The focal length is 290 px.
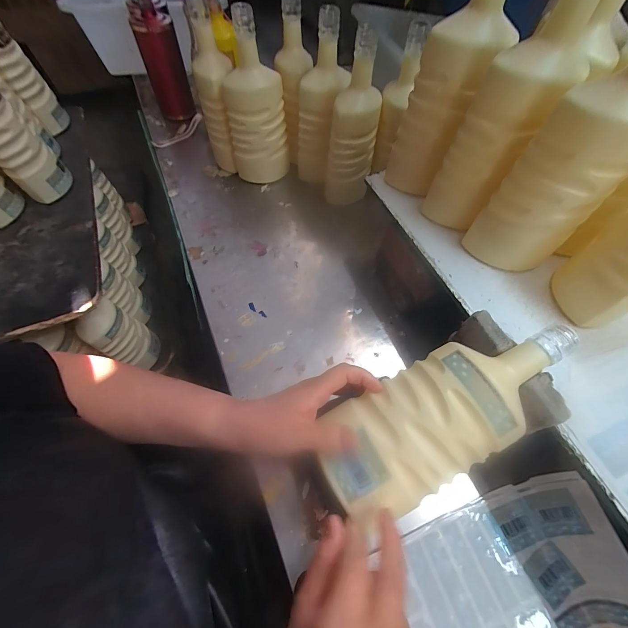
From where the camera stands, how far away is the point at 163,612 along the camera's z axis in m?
0.195

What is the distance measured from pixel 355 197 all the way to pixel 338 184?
0.052 meters

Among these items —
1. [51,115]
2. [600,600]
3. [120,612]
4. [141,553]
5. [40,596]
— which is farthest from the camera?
[51,115]

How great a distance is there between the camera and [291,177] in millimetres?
649

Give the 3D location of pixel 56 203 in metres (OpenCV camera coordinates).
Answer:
(-0.456, -0.196, 0.545)

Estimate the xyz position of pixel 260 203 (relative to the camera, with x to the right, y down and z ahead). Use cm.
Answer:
(-10.5, -22.2, 60.4)

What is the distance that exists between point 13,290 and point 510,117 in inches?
27.31

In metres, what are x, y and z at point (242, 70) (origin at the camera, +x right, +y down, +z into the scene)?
(-0.109, -0.374, 0.466)

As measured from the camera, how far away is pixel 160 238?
151.2cm

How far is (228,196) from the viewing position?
0.609 m

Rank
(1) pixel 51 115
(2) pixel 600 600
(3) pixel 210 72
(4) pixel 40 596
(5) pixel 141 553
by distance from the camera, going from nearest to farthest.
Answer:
(4) pixel 40 596 → (5) pixel 141 553 → (2) pixel 600 600 → (3) pixel 210 72 → (1) pixel 51 115

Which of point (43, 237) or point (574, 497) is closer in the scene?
point (574, 497)

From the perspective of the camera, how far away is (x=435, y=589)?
29.8cm

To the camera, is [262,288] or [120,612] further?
[262,288]

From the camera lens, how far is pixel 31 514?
180mm

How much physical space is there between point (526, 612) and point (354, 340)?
34.9cm

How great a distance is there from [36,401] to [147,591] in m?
0.174

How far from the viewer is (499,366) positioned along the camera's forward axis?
0.264 m

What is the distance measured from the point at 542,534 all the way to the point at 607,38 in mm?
533

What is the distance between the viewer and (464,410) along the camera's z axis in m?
0.240

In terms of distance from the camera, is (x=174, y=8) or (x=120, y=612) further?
(x=174, y=8)

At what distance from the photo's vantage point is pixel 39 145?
506 mm

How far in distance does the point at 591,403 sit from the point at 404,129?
0.386 meters
